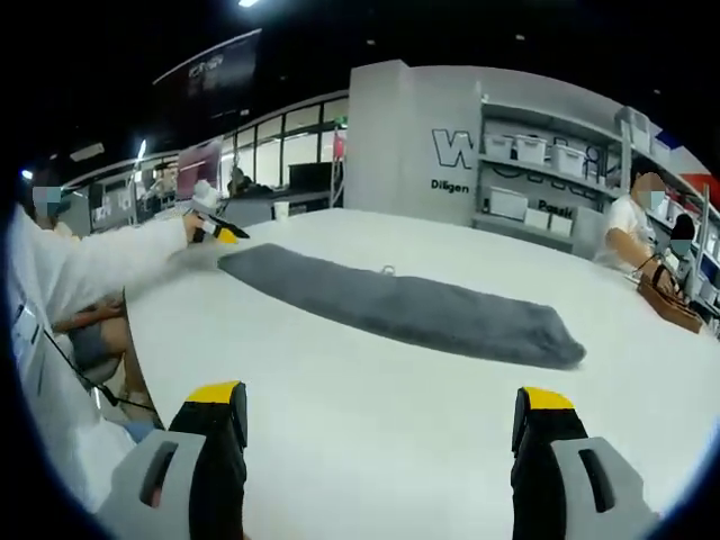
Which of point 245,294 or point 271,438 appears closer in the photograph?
point 271,438

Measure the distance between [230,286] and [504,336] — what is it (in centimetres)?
48.7

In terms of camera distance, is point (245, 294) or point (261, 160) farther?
point (261, 160)

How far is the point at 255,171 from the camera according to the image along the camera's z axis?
15.487ft

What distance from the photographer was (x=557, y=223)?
1784 millimetres

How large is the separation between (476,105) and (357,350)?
3.003 meters

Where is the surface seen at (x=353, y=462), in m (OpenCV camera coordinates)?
(-0.015, 0.146, 0.149)

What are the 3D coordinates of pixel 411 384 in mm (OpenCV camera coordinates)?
(40, 110, 234)

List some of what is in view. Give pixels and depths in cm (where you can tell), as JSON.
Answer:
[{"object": "brown box", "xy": [669, 304]}, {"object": "table", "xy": [371, 428], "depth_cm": 18.2}, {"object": "towel", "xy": [405, 304], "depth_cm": 36.3}, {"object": "white sleeve", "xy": [101, 264]}]

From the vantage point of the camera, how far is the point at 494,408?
19.5cm

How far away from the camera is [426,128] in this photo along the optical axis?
7.922ft

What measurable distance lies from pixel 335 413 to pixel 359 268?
35.4 centimetres

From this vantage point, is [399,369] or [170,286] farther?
[170,286]

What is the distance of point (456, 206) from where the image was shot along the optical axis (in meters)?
2.615

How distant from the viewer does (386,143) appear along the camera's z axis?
2617mm

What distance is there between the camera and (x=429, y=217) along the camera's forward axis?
2823mm

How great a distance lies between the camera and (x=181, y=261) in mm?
526

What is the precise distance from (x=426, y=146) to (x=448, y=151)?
268mm
